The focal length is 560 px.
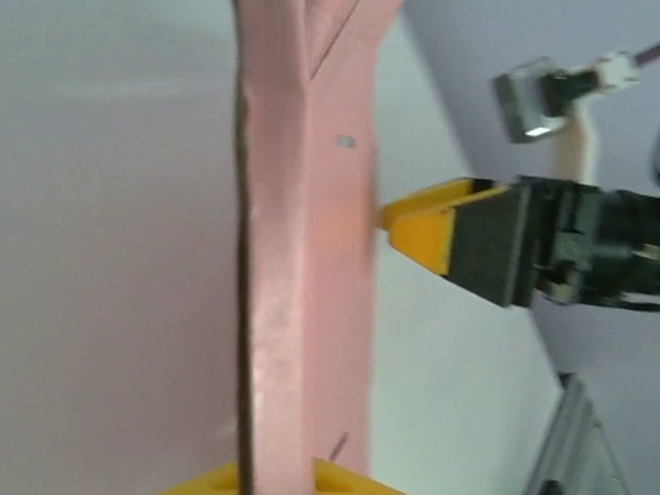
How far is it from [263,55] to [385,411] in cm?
36.5

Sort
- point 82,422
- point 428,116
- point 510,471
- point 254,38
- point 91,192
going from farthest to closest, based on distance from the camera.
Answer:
point 428,116 → point 510,471 → point 91,192 → point 82,422 → point 254,38

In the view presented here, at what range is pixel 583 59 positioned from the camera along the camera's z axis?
648mm

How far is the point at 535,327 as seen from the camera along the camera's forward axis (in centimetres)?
74.1

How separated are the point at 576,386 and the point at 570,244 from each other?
0.489 meters

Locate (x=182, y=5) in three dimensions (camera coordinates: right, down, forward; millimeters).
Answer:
(-99, -162, 375)

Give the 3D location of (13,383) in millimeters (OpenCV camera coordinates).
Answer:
(-125, 54, 209)

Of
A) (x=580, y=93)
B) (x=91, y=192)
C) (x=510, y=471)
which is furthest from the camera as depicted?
(x=510, y=471)

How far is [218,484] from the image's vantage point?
0.076 meters

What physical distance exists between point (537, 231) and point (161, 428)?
0.209 metres

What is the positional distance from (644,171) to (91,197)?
596mm

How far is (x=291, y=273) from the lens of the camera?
0.059 metres

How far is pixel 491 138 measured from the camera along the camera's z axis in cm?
71.5

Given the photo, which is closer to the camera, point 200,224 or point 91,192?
point 91,192

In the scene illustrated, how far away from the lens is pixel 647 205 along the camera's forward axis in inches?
12.87

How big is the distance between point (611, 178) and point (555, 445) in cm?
30.3

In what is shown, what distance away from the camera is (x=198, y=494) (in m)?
0.073

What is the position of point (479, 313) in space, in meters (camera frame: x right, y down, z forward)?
(0.154, 0.069, 0.593)

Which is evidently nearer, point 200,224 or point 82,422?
point 82,422

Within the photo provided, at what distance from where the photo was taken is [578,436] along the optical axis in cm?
67.6

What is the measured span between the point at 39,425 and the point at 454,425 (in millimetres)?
348

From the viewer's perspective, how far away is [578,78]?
0.314 m

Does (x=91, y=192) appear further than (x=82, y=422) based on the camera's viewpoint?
Yes
